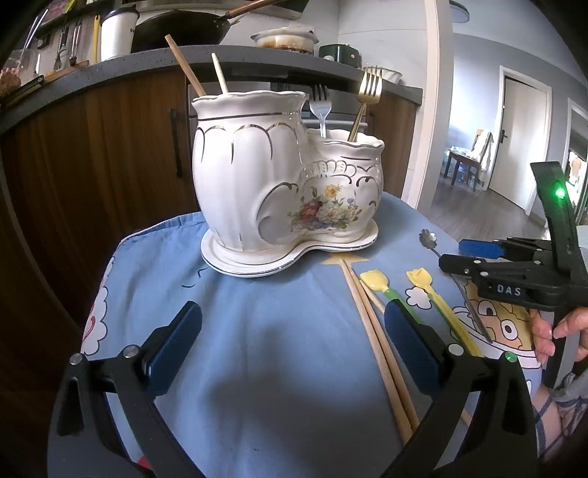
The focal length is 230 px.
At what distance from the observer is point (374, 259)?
230 millimetres

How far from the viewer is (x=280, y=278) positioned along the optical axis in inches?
7.95

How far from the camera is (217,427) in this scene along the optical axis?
91mm

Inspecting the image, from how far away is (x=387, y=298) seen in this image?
0.184 metres

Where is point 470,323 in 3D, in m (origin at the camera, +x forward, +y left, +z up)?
(0.151, -0.168, -0.076)

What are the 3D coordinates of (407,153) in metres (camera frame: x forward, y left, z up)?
(0.978, -0.593, 0.444)

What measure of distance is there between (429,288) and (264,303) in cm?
15.7

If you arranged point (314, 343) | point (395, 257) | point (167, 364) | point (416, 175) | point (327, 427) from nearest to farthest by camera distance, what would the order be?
point (167, 364) < point (327, 427) < point (314, 343) < point (395, 257) < point (416, 175)

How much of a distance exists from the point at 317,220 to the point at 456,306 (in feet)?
0.531

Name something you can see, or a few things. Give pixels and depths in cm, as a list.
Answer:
- white ceramic two-pot holder [279, 191]: 14.8 cm
- silver fork [321, 107]: 21.0 cm
- gold fork [369, 88]: 21.4 cm
- yellow spoon [434, 298]: 17.6 cm

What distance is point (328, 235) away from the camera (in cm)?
21.0

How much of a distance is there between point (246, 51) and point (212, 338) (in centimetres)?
51.9

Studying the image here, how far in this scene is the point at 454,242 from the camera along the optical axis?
0.257 meters

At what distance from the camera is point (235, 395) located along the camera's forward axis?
0.364ft

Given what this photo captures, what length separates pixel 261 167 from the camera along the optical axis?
0.446 ft

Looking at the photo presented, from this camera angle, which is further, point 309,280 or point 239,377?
point 309,280

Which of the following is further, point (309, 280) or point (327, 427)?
point (309, 280)

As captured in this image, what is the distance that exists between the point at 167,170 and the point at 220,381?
44.3cm
